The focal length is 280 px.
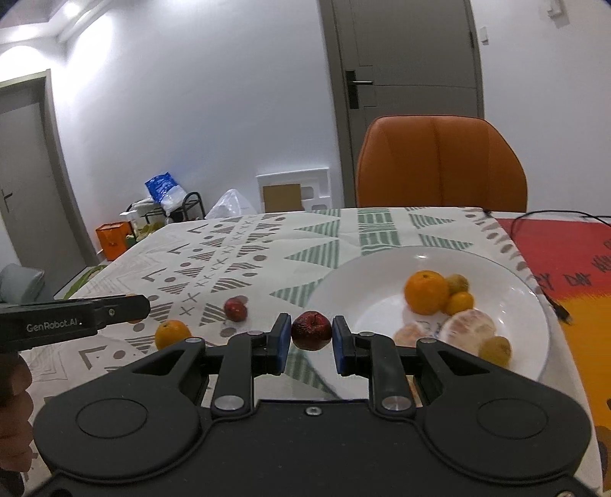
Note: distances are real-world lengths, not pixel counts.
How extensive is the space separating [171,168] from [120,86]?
2.854 ft

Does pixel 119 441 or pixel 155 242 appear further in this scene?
pixel 155 242

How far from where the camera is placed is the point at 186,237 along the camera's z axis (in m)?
0.512

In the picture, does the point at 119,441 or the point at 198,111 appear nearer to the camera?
the point at 119,441

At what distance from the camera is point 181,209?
1821 millimetres

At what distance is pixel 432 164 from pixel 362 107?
0.975 metres

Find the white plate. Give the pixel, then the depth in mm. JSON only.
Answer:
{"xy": [344, 291], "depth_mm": 266}

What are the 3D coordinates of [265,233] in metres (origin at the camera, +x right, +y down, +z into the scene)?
(-0.078, -0.032, 0.463)

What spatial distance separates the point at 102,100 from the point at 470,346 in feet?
8.892

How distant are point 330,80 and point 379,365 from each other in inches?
66.11

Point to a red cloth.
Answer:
(565,260)

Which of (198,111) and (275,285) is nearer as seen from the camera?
(275,285)

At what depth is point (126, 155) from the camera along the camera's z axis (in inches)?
72.75

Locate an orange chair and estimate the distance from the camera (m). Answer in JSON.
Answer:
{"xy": [443, 161], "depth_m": 0.684}

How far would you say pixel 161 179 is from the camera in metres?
1.781

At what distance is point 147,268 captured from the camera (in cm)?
41.9

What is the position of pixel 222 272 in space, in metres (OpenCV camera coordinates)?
(-0.121, 0.026, 0.363)

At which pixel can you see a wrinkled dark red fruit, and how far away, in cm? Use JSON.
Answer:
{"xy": [311, 330], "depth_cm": 12.8}

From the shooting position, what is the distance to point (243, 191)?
1.839 metres

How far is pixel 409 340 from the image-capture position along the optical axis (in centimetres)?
20.3

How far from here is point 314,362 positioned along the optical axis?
0.602 ft

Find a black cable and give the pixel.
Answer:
(558, 306)
